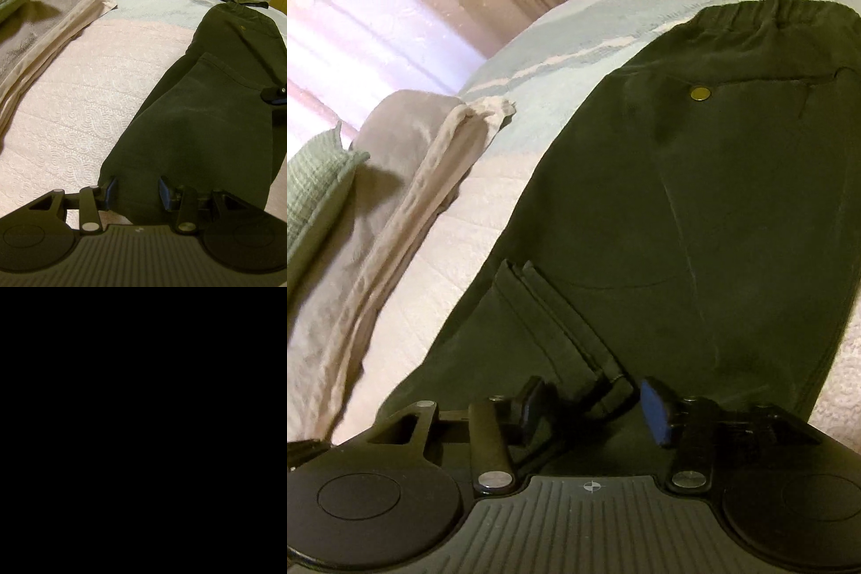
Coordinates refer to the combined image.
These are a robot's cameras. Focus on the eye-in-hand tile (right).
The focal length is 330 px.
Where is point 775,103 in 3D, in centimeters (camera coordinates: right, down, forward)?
(12.6, -12.0, 16.2)

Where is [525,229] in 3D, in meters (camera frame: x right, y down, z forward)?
(-0.036, -0.042, 0.244)

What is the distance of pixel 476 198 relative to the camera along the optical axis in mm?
423

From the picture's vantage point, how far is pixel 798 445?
0.186 ft

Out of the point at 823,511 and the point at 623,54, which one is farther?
the point at 623,54

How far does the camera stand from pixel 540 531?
4.2 centimetres

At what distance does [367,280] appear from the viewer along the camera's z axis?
1.375ft

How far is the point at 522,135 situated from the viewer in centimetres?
43.2

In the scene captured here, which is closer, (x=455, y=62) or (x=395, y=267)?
(x=395, y=267)

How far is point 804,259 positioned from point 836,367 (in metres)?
0.054

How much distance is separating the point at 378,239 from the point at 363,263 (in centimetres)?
4.1

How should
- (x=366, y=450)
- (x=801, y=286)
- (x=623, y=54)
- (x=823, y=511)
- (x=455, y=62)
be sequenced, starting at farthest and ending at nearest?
(x=455, y=62) → (x=623, y=54) → (x=801, y=286) → (x=366, y=450) → (x=823, y=511)

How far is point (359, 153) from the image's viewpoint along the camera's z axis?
1.228 ft

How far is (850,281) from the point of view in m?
0.118

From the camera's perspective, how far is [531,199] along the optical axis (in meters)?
0.246

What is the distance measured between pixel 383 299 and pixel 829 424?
1.739ft

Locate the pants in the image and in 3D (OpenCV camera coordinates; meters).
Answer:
(702, 229), at (0.067, -0.031, 0.165)

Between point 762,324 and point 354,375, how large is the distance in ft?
1.768
